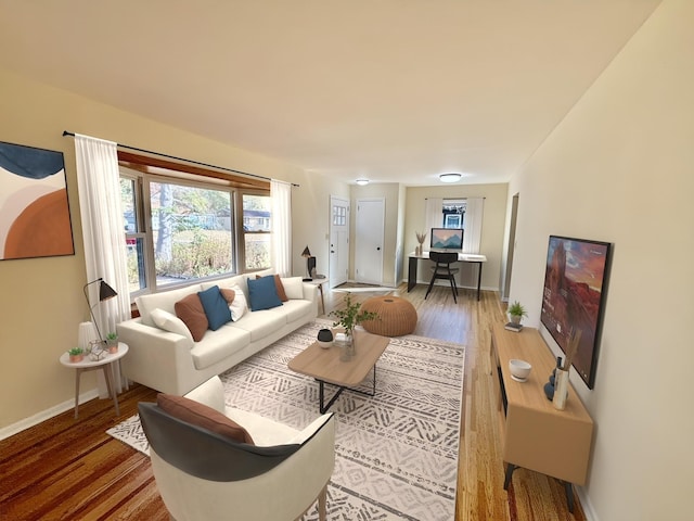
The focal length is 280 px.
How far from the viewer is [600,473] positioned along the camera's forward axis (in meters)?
1.39

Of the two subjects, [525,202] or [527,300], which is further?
[525,202]

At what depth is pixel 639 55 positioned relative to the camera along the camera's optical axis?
1288 mm

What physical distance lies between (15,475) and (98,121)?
250cm

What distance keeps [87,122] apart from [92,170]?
1.28 ft

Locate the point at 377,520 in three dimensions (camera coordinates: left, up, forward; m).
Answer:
(-0.16, -1.34, 1.45)

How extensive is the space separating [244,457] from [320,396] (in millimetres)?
1349

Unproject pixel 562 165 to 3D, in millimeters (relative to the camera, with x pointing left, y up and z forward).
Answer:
(-1740, 767, 2266)

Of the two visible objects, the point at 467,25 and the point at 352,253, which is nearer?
the point at 467,25

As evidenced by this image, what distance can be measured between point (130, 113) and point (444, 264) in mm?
5556

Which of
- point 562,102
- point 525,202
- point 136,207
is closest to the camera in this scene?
point 562,102

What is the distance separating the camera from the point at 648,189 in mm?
1159

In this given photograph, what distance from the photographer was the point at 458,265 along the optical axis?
252 inches

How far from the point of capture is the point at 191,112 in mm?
2420

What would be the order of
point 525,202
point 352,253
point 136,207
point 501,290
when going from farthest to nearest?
1. point 352,253
2. point 501,290
3. point 525,202
4. point 136,207

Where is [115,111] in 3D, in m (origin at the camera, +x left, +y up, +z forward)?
(1.98, 1.27, 2.39)

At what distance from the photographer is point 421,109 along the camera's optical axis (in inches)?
87.4

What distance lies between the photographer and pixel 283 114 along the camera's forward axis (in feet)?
7.87

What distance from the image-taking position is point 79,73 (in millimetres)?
1808

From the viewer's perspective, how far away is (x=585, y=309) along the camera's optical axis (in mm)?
1618

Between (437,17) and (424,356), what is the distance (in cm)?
296

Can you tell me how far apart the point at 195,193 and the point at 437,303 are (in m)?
4.35

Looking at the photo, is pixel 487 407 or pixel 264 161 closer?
pixel 487 407
